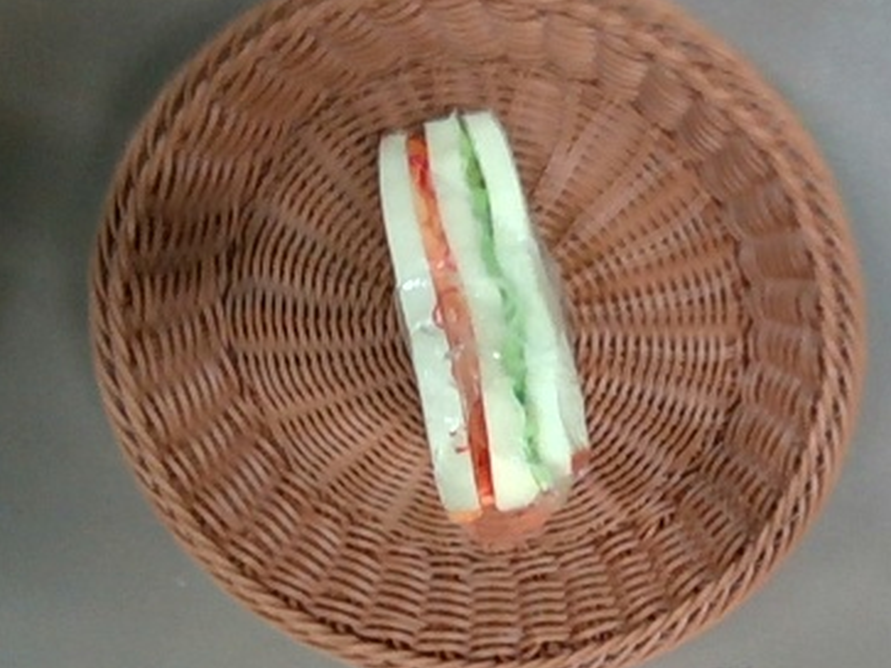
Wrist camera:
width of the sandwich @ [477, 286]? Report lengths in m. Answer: I'd say 0.051 meters.
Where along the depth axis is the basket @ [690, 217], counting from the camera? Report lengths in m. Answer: About 0.381 meters.
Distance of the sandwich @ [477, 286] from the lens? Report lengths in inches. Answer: It's about 12.6 inches away.
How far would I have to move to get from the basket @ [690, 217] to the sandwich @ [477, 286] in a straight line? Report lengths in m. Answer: Approximately 0.105 meters.
